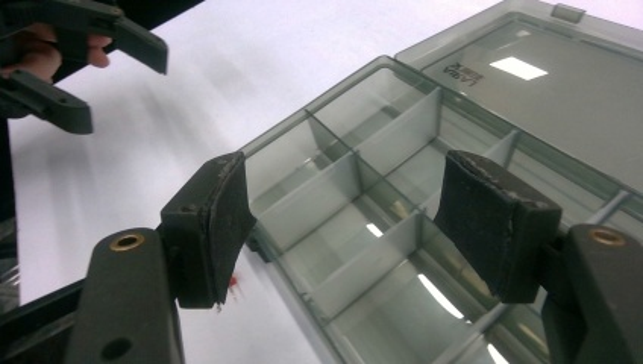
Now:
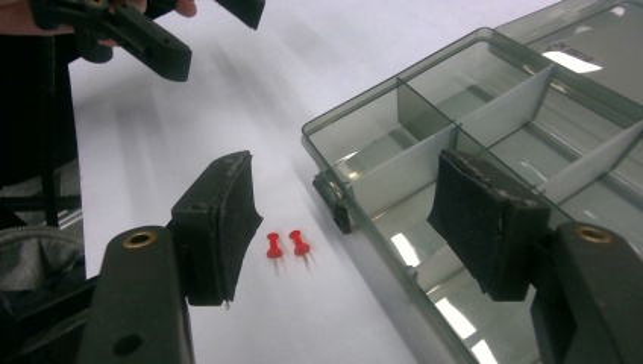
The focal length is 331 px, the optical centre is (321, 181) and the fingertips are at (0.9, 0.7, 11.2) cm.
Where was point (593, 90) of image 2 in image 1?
[472, 109]
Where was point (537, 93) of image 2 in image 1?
[433, 113]
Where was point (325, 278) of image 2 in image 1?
[250, 309]
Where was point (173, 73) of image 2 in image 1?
[76, 128]
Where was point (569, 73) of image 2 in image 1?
[453, 95]
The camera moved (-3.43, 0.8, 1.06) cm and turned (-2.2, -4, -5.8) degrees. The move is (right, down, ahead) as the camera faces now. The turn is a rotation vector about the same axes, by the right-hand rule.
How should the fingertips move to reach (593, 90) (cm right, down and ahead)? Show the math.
Match in image 1: (472, 109)
Lens distortion: small
Corrected for the turn = (472, 109) rotated by (2.2, 4, 5.8) degrees = (510, 110)
Disparity in x = 510 - 593 = -83 px
Pixels from centre = 510 - 321 = 189 px
Depth = (focal length * move right - pixels from centre * move ahead) / disparity = (331 * (-3.43) - 189 * 1.06) / (-83) = (-1135.33 - 200.34) / (-83) = -1335.67 / (-83) = 16.1 cm
Right of the camera ~ 13.4 cm
Down from the camera ~ -4.5 cm
From the fingertips = (right, down, depth) - fingertips = (13.4, -4.5, 16.1) - (0.9, 0.7, 11.2) = (12.5, -5.2, 4.9) cm
Between the fingers? no
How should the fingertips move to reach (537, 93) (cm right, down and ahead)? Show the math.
Match in image 1: (433, 113)
Lens distortion: small
Corrected for the turn = (433, 113) rotated by (2.2, 4, 5.8) degrees = (468, 111)
Disparity in x = 468 - 537 = -69 px
Pixels from centre = 468 - 321 = 147 px
Depth = (focal length * move right - pixels from centre * move ahead) / disparity = (331 * (-3.43) - 147 * 1.06) / (-69) = (-1135.33 - 155.82) / (-69) = -1291.15 / (-69) = 18.7 cm
Right of the camera ~ 12.3 cm
Down from the camera ~ -5.1 cm
From the fingertips = (right, down, depth) - fingertips = (12.3, -5.1, 18.7) - (0.9, 0.7, 11.2) = (11.4, -5.8, 7.5) cm
Between the fingers? no
